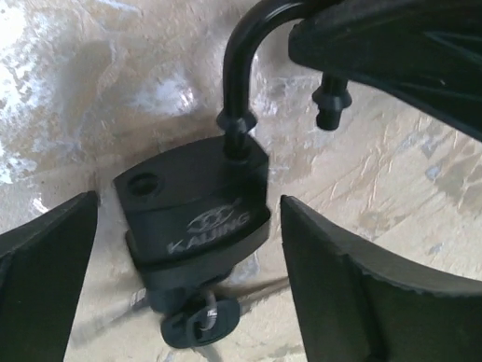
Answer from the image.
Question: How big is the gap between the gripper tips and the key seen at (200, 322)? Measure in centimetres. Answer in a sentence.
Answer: Right now, the key seen at (200, 322) is 6.8 cm from the gripper tips.

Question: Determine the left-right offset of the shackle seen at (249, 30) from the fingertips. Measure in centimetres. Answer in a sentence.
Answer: In the left-right direction, the shackle seen at (249, 30) is displaced from the claw by 2.0 cm to the right.

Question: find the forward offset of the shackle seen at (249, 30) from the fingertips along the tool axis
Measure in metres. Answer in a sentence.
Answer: Along the tool axis, the shackle seen at (249, 30) sits beyond the tool tip by 0.008 m.

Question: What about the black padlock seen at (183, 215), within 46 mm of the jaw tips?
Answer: yes

